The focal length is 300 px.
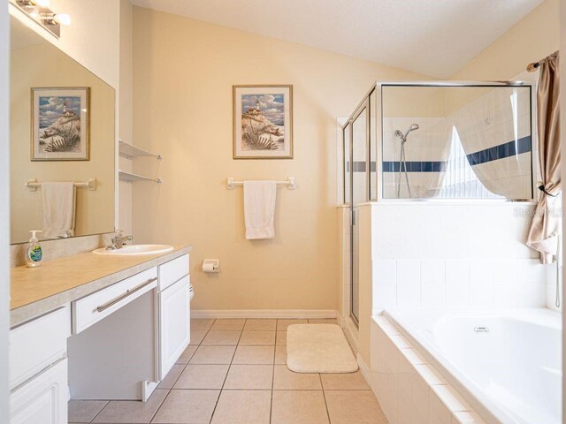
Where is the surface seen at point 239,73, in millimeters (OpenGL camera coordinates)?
(-416, 1316, -2859)

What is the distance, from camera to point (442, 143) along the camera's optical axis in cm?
192

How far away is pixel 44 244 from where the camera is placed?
4.99 feet

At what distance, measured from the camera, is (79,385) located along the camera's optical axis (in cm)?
166

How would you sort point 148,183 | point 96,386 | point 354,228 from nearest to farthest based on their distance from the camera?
point 96,386, point 354,228, point 148,183

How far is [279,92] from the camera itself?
2855 millimetres

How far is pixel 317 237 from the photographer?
2867 mm

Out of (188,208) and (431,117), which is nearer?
(431,117)

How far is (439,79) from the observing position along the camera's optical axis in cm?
289

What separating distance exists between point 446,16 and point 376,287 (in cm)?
193

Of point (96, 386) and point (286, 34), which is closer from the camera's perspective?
point (96, 386)

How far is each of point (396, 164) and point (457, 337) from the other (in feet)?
3.28

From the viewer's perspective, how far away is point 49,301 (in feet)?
2.86

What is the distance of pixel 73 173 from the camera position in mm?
1678

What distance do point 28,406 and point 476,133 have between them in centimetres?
241

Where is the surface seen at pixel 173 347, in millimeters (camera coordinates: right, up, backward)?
(-655, -814, -1804)

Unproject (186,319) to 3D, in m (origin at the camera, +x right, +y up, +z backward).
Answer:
(-0.65, -0.72, -2.02)

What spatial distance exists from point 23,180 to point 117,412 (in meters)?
1.24

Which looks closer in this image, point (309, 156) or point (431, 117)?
point (431, 117)

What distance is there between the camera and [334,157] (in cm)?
286

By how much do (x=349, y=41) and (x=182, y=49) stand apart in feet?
5.09

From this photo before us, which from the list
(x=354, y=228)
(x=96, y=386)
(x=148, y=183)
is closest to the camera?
(x=96, y=386)

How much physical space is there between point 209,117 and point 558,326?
2.88 metres
